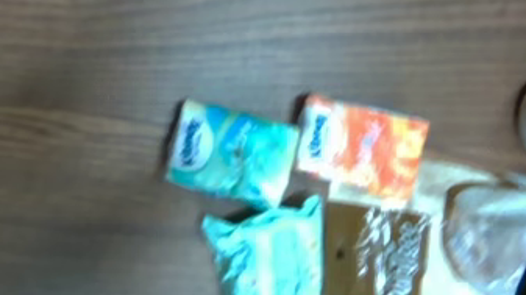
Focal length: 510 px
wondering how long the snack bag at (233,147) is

0.074 meters.

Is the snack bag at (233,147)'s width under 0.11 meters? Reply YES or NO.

YES.

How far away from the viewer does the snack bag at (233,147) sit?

0.309 meters.

